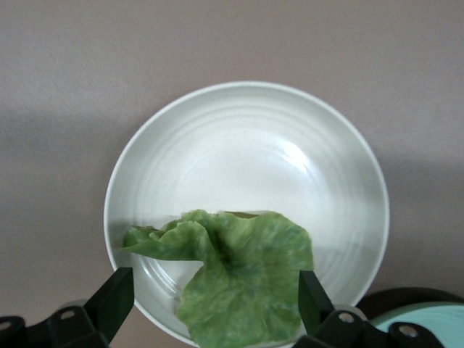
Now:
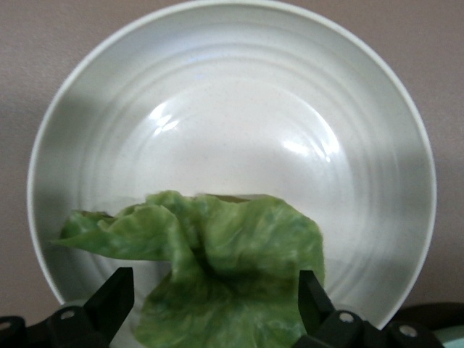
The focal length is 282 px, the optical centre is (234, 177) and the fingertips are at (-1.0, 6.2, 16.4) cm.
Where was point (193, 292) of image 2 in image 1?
[218, 282]
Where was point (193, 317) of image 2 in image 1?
[218, 300]
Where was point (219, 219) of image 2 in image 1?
[236, 229]
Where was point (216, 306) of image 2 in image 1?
[235, 292]
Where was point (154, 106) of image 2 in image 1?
[186, 150]
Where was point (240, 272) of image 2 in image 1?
[251, 266]
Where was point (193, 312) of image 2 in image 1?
[218, 297]
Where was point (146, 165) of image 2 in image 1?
[181, 192]
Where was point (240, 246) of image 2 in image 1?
[251, 248]
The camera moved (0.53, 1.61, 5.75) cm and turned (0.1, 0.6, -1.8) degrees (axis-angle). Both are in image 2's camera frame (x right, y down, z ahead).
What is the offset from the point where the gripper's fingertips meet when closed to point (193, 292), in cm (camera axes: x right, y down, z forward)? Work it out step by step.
Same point in image 1: (218, 282)
Lens distortion: small
Corrected for the turn = (218, 282) rotated by (-0.1, -0.6, 1.8) degrees = (212, 282)
Parallax in x = 212 − 193 = 19 px
Pixels from centre = 212 − 234 = -22 px
Depth = (focal length × move right − pixels from centre × move ahead) / parallax = (282 × 0.53 − (-22) × 5.75) / 19 = (149.46 − (-126.5)) / 19 = 275.96 / 19 = 14.5 cm
Right of the camera = (x − centre x) × depth / focal length = (193 − 234) × 14.5 / 282 = -2.1 cm
Down from the camera = (y − centre y) × depth / focal length = (292 − 177) × 14.5 / 282 = 5.9 cm
From the fingertips = (right, down, depth) − fingertips = (-2.1, 5.9, 14.5) − (-1.0, 6.2, 16.4) = (-1.1, -0.3, -1.9) cm
Between the fingers? yes
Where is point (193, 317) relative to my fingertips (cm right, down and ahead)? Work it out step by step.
Same point in image 1: (218, 300)
Lens distortion: small
Corrected for the turn = (218, 300) rotated by (-0.1, -0.6, 1.8) degrees = (211, 300)
Parallax in x = 211 − 193 = 18 px
Pixels from centre = 211 − 234 = -23 px
Depth = (focal length × move right − pixels from centre × move ahead) / parallax = (282 × 0.53 − (-23) × 5.75) / 18 = (149.46 − (-132.25)) / 18 = 281.71 / 18 = 15.7 cm
Right of the camera = (x − centre x) × depth / focal length = (193 − 234) × 15.7 / 282 = -2.3 cm
Down from the camera = (y − centre y) × depth / focal length = (317 − 177) × 15.7 / 282 = 7.8 cm
From the fingertips = (right, down, depth) − fingertips = (-2.3, 7.8, 15.7) − (-1.0, 6.2, 16.4) = (-1.3, 1.6, -0.7) cm
Between the fingers? maybe
